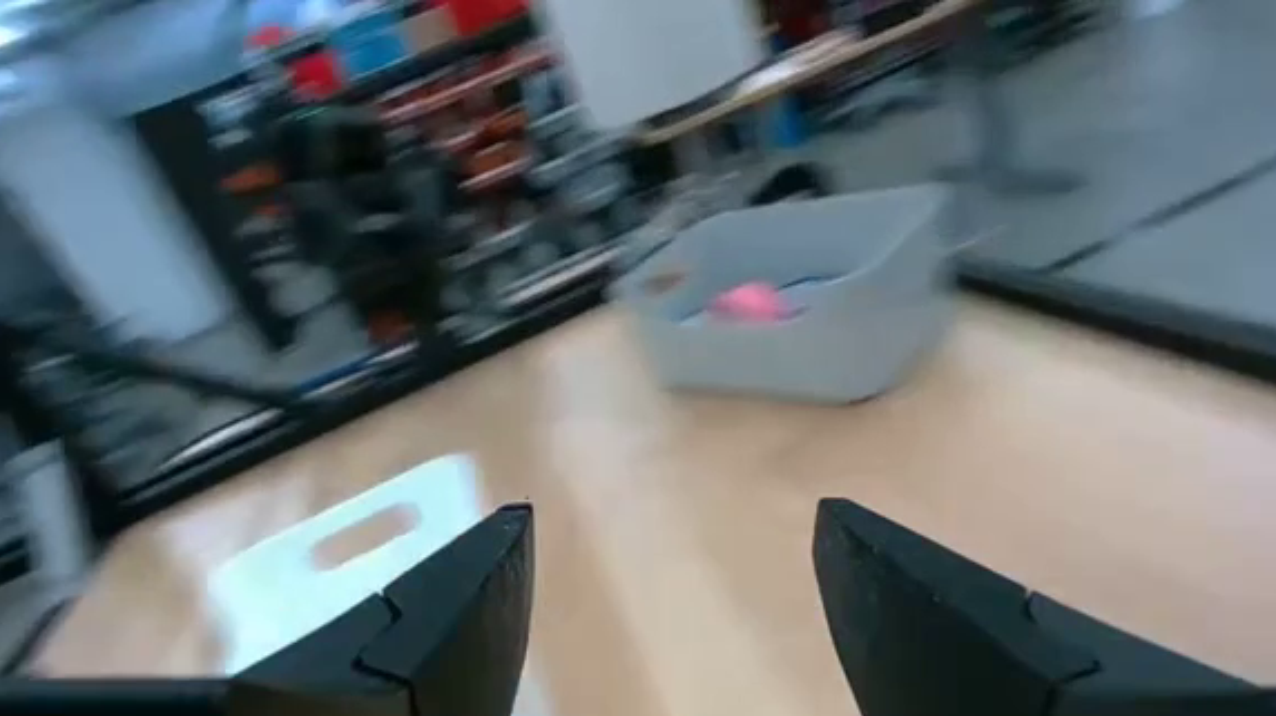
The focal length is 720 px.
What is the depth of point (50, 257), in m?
4.463
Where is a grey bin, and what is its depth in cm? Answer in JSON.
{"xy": [851, 248], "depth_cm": 51.9}
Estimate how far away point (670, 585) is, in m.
0.349
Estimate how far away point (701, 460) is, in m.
0.434
